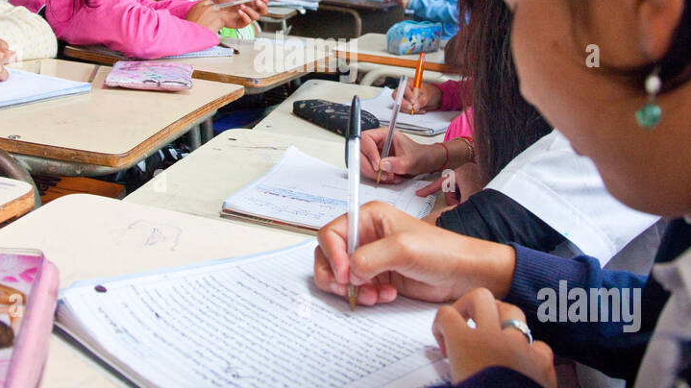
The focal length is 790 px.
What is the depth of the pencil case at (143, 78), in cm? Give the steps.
Edges: (106, 74), (192, 77)
Physical size ≈ 21.7 cm
Apparent size = sqrt((192 - 106)^2 + (77 - 74)^2) = 86 px
Depth = focal length * physical size / apparent size = 790 * 21.7 / 86 = 199.3 cm
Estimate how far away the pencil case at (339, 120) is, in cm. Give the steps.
Edges: (295, 101), (372, 128)
Physical size ≈ 19.2 cm
Apparent size = sqrt((372 - 295)^2 + (128 - 101)^2) = 82 px
Depth = focal length * physical size / apparent size = 790 * 19.2 / 82 = 185.0 cm
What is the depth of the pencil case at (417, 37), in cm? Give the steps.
Edges: (386, 38), (448, 38)
Physical size ≈ 24.0 cm
Apparent size = 448 - 386 = 62 px
Depth = focal length * physical size / apparent size = 790 * 24.0 / 62 = 305.8 cm
